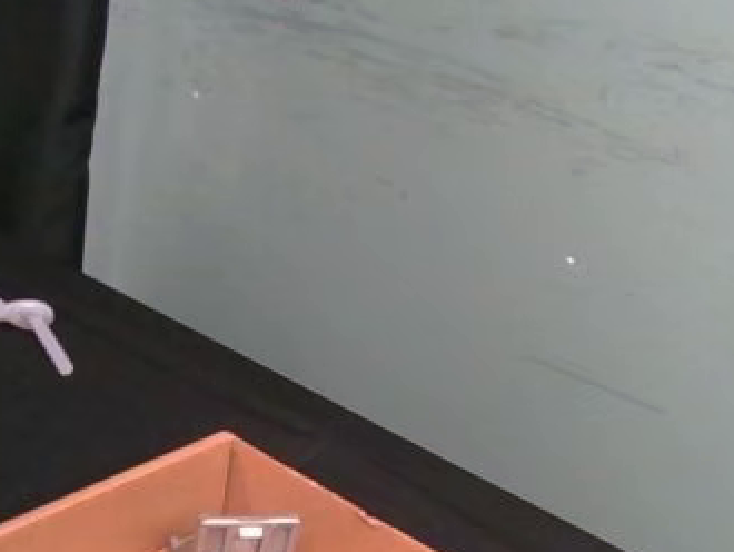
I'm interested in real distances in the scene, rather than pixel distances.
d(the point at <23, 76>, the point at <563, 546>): 66.0 cm
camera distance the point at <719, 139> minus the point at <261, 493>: 29.3 cm
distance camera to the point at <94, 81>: 82.8 cm
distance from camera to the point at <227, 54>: 84.4 cm
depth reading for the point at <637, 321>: 68.2 cm
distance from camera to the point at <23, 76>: 81.4 cm
